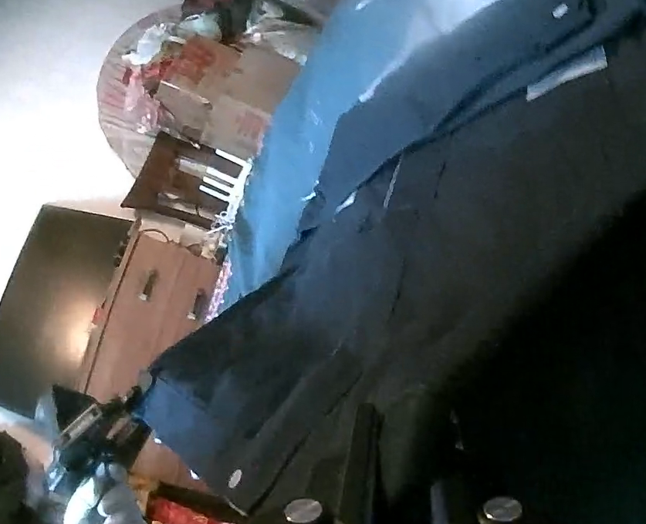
Input: Which one is more in the foreground, the dark screen at (x=40, y=310) or the spot at pixel (x=321, y=511)? Answer in a sentence.
Output: That's the spot at pixel (x=321, y=511).
Input: which of the spot at pixel (x=434, y=252) and the spot at pixel (x=65, y=241) does the camera see from farther away
Answer in a sentence.
Output: The spot at pixel (x=65, y=241) is further.
Input: Is the camera more than 0.9 meters away from the spot at pixel (x=49, y=138)? Return a boolean.
Output: true
Input: Distance from the dark screen at (x=40, y=310) to the spot at pixel (x=65, y=241)? Answer in a sentence.
Output: My estimate is 0.3 meters.
